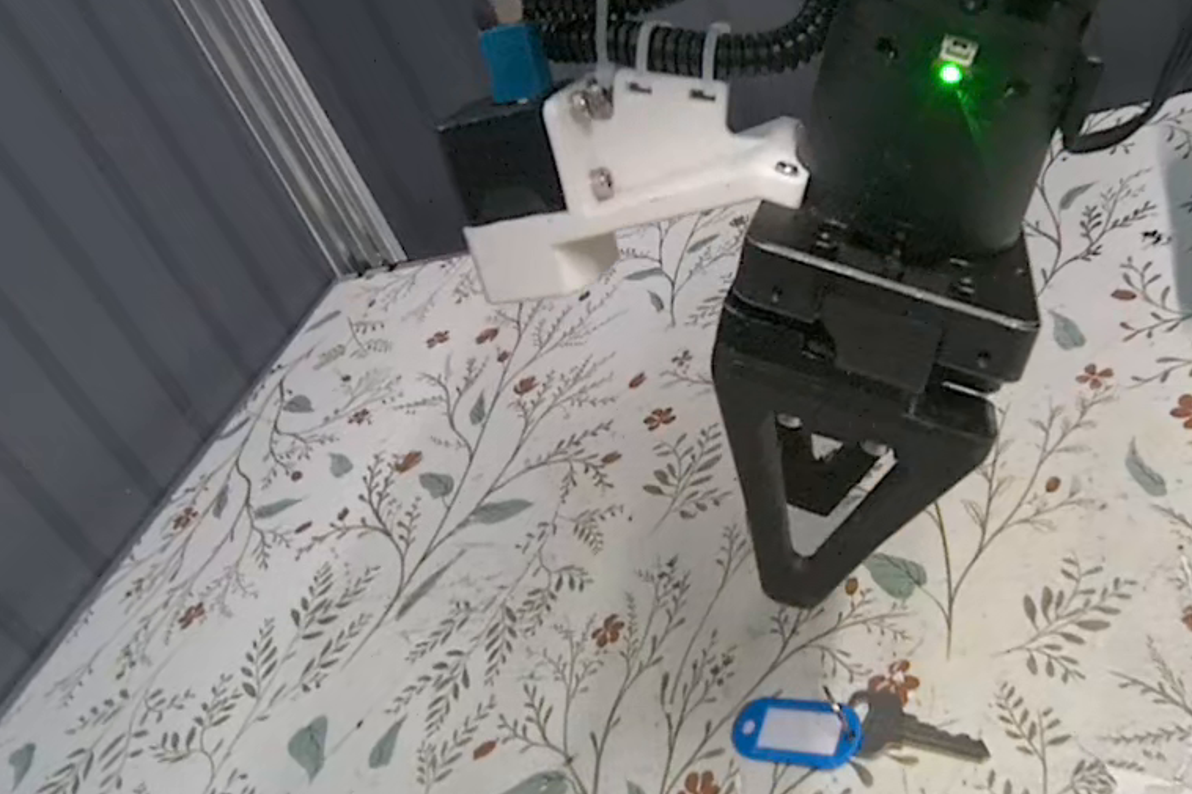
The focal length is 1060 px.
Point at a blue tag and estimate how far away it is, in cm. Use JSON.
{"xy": [805, 733], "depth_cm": 36.2}
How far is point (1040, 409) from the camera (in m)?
0.448
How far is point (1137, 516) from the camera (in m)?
0.390
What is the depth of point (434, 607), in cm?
48.0
